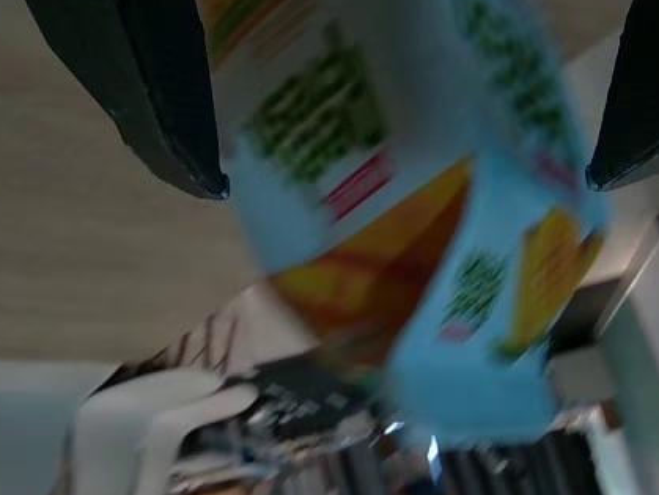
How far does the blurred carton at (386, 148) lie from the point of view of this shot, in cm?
11.9 cm

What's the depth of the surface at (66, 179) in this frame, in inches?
16.8 in

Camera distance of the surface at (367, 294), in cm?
12.1 cm

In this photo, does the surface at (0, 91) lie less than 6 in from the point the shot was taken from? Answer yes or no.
no

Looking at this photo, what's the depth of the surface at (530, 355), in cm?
14.7 cm

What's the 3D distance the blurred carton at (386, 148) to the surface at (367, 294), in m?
0.028 m

